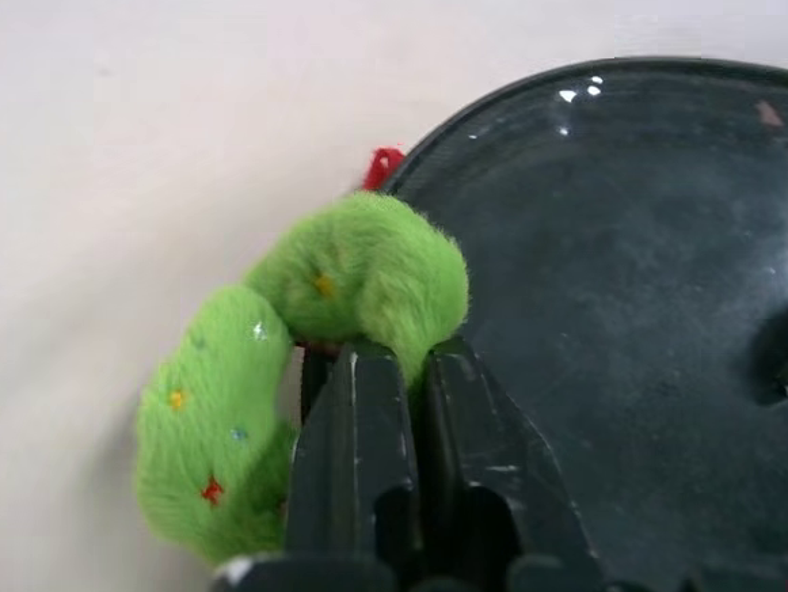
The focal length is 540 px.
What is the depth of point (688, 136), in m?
0.150
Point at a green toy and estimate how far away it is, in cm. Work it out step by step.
Position in the image: (364, 269)
Edge pixels: (154, 531), (416, 214)
Size in pixels = √((416 − 154)² + (531 − 214)²) = 411 px
Actual size ≈ 7.0 cm
Depth = focal length × actual size ÷ size in pixels = 540 × 7.0 ÷ 411 = 9.2 cm
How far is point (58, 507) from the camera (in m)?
0.129
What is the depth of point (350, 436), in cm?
6.7
